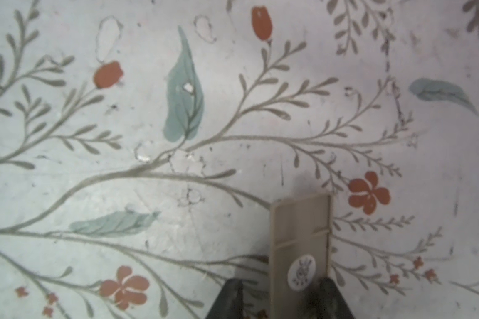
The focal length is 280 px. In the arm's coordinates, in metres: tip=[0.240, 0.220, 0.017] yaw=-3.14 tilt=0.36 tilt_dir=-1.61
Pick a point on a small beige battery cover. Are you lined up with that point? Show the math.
Small beige battery cover: at (301, 217)
Going straight down, the gripper lands at: (276, 294)
Gap right in the image ≈ 0.007 m
Gap up in the image ≈ 0.026 m
Image right, in the arm's axes = (cos(yaw), sin(yaw)) = (cos(-3.14), sin(-3.14)) = (-1.000, -0.002)
Image up, in the arm's axes = (-sin(yaw), cos(yaw)) = (0.002, -1.000)
Move = gap right × image right + gap up × image up = 0.007 × (-1.000, -0.002) + 0.026 × (0.002, -1.000) = (-0.007, -0.026) m
New position = tip + move = (0.240, 0.220) + (-0.007, -0.026) = (0.233, 0.194) m
Distance to move = √((-0.007)² + (-0.026)²) = 0.027 m
Lined up (within 0.02 m)? 0.027 ≥ 0.02, so no
